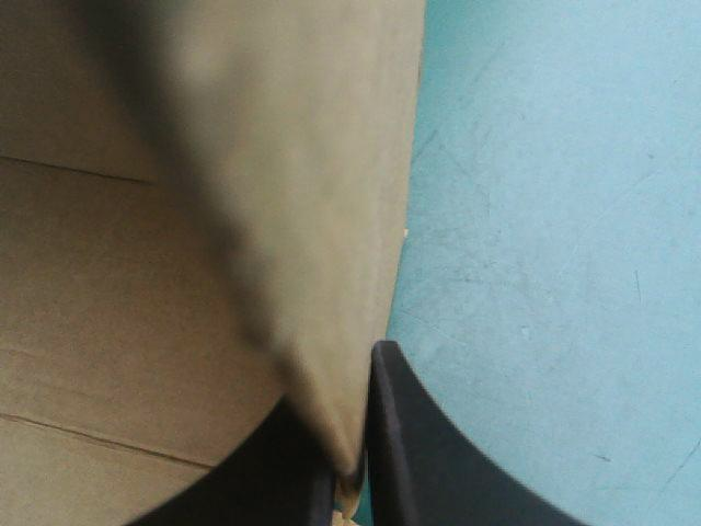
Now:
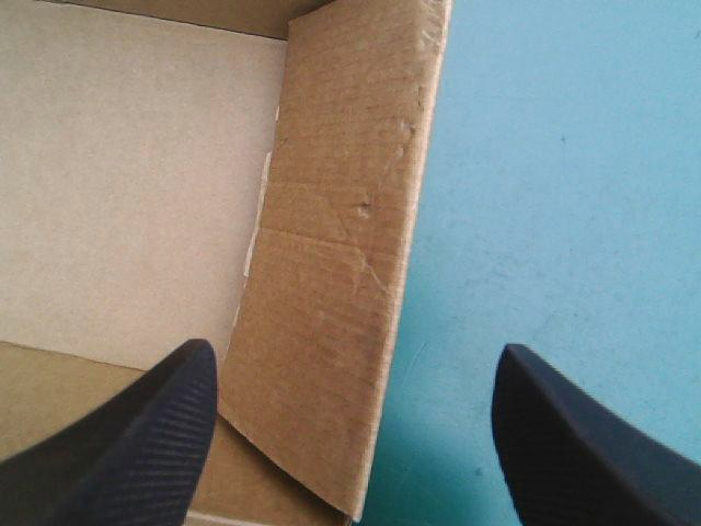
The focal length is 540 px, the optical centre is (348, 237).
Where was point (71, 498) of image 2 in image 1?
on the gripper
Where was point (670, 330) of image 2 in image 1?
out of view
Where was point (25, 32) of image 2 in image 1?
out of view
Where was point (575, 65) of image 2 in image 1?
out of view
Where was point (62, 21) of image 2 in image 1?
out of view
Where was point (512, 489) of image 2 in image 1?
on the gripper
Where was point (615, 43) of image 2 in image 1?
out of view
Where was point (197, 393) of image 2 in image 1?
on the gripper
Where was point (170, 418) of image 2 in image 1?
on the gripper
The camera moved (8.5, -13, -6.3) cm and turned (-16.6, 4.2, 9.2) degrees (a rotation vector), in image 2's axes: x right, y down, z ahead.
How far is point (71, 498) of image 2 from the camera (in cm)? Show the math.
In image 1: it moves with the camera, so can't triangulate
Depth by eye ≈ 6.3 cm
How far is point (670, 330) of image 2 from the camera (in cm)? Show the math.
In image 1: out of view, so can't triangulate
Depth by eye ≈ 26.9 cm
